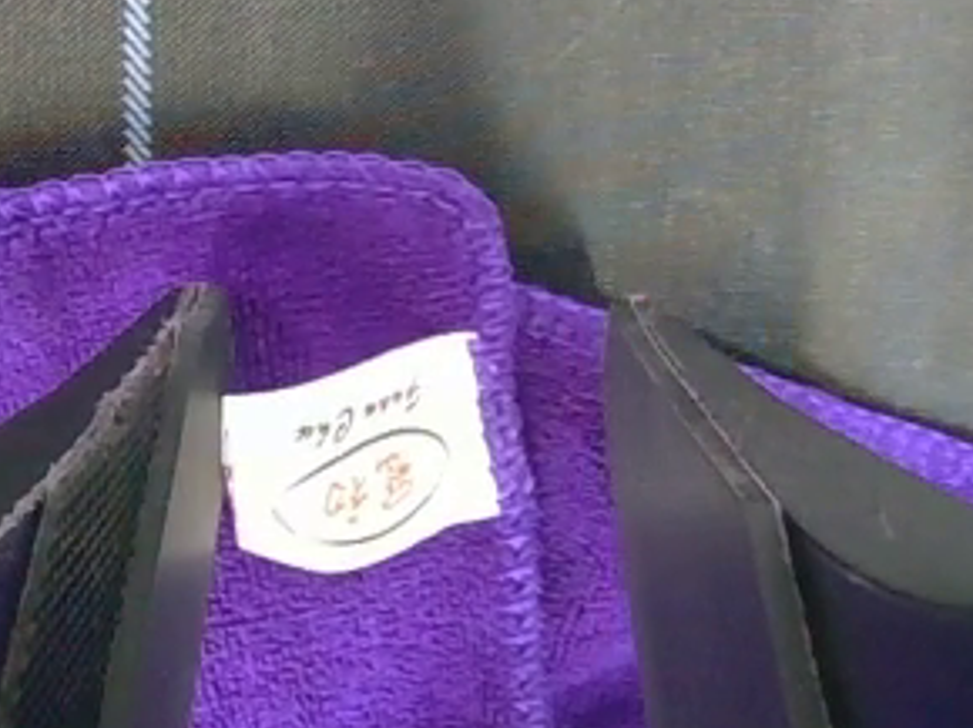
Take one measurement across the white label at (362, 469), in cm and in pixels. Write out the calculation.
True span ≈ 2.3 cm
Edge pixels: (335, 376), (389, 556)
Span in pixels = √((389 − 335)² + (556 − 376)²) = 188 px
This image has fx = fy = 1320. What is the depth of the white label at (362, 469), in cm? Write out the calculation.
Distance = focal length × true span ÷ span in pixels = 1320 × 2.3 ÷ 188 = 16.1 cm
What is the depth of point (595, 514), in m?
0.16
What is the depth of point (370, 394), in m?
0.15
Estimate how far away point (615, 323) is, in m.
0.14
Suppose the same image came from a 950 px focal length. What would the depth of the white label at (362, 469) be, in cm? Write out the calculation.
Distance = focal length × true span ÷ span in pixels = 950 × 2.3 ÷ 188 = 11.6 cm
